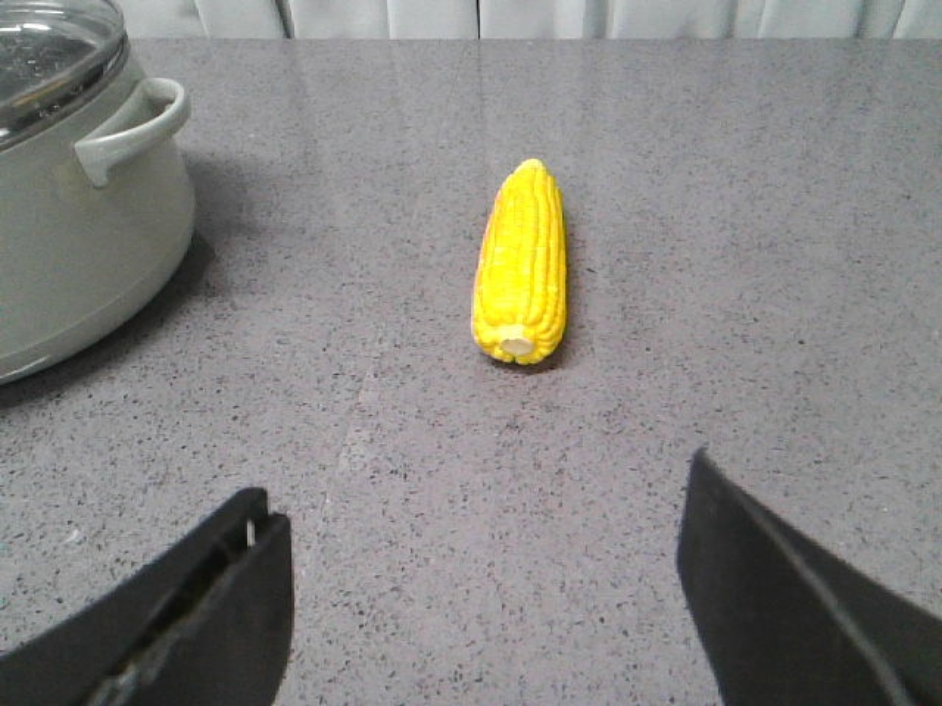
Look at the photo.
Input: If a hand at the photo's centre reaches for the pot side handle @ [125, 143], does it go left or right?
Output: Left
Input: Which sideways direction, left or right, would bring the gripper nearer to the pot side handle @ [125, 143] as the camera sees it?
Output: Left
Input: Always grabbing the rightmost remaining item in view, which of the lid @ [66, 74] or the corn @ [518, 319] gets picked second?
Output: The lid
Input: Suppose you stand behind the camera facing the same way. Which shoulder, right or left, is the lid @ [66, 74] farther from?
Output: Right
